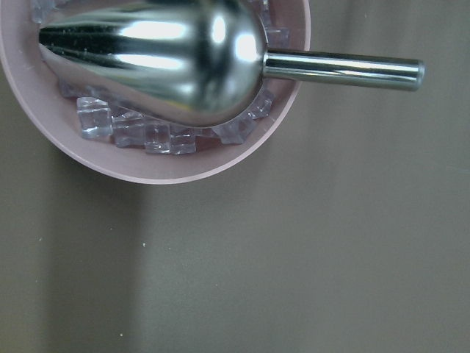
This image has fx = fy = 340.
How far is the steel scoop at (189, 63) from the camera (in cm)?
22.0
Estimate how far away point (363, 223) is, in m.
0.351
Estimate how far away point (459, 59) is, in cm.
33.3
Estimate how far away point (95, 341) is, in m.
0.350
